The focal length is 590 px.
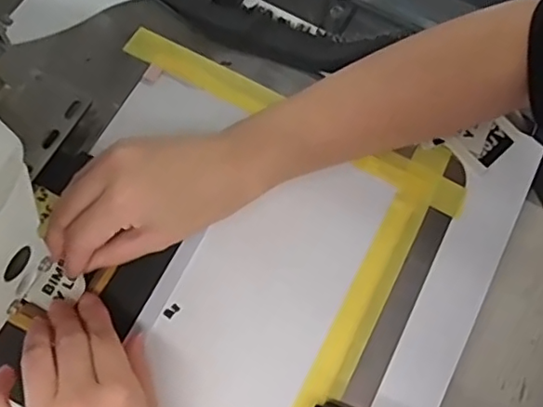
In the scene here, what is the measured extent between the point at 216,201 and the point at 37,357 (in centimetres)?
12.6

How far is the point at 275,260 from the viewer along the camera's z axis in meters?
0.406

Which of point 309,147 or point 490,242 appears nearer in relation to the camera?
point 309,147

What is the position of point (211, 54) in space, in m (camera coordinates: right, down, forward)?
(-0.044, -0.112, 0.438)

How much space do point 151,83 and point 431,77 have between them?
7.77 inches

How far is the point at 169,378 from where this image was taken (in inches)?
14.19

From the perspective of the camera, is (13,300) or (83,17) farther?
(83,17)

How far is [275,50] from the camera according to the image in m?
0.441

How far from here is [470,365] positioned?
38.7 cm

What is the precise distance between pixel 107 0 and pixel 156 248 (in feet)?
0.685

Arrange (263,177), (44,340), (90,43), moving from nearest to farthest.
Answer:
(44,340) → (263,177) → (90,43)

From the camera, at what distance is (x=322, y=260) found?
41.3 cm

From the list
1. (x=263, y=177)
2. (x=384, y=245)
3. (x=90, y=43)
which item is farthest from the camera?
(x=90, y=43)

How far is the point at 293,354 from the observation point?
0.392 m

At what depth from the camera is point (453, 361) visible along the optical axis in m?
0.381

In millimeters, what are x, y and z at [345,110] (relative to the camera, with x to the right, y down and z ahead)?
(44, -55, 347)

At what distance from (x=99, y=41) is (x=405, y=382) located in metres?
0.319

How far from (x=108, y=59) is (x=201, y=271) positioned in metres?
0.173

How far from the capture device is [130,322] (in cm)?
36.1

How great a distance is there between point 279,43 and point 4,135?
0.919 ft

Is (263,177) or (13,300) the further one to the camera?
(263,177)

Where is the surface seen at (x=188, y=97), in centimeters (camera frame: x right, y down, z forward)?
(-6.0, -7.7, 42.4)

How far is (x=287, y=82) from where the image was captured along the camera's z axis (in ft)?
1.418
